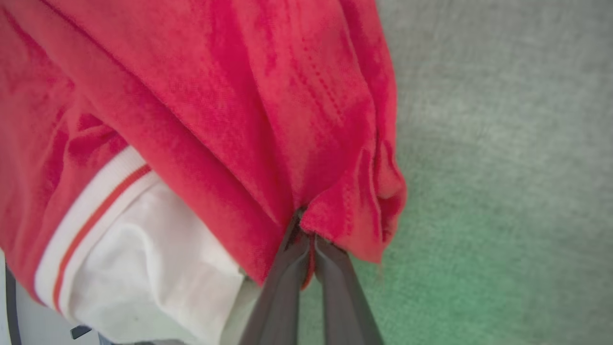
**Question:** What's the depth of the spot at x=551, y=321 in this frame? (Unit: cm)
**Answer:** Roughly 7.7 centimetres

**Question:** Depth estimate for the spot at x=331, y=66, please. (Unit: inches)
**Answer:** Roughly 3.0 inches

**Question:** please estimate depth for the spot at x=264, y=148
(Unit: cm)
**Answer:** Roughly 8.8 centimetres

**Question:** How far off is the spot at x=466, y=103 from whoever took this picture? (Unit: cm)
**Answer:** Roughly 7.2 centimetres

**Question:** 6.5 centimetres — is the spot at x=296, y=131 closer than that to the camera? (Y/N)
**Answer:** N

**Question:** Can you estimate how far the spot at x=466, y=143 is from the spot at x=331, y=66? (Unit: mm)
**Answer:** Roughly 49 millimetres

